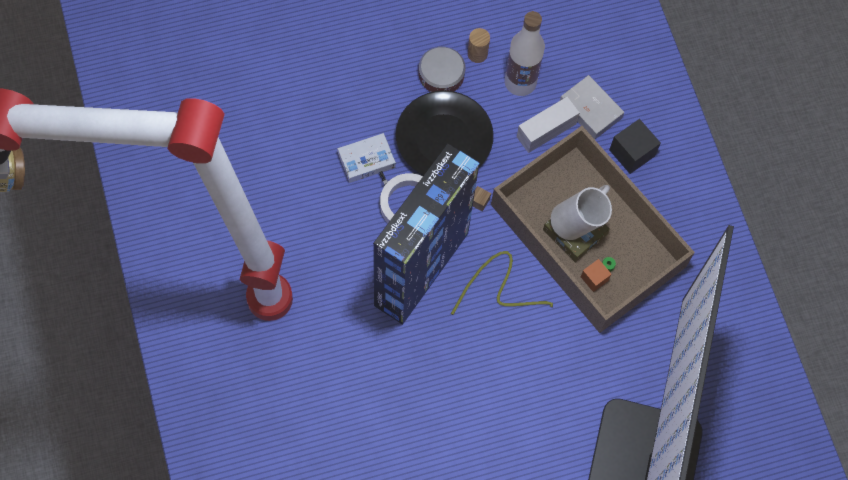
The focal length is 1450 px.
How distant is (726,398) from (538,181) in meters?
0.50

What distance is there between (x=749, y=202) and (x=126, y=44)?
1.52m

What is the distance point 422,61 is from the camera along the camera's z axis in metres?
2.63

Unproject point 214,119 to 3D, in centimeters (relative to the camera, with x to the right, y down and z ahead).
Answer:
(-27.0, -15.6, 186.6)

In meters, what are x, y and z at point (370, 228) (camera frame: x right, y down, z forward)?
(-0.094, -0.020, 2.548)

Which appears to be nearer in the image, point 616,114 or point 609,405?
point 609,405

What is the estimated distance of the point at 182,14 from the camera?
8.820 ft

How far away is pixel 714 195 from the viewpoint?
8.494ft

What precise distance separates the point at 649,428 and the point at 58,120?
3.628 feet

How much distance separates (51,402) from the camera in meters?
3.17

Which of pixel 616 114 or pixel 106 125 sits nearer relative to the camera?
pixel 106 125

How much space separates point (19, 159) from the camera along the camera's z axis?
2171mm

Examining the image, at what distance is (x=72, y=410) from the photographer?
10.374 ft

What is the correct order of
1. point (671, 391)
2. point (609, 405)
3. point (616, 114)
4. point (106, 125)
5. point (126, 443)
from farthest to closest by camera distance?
point (126, 443)
point (616, 114)
point (609, 405)
point (671, 391)
point (106, 125)

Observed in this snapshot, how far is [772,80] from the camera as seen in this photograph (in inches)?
137.74

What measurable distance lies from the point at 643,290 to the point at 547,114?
0.37m

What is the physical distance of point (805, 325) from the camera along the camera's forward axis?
129.11 inches
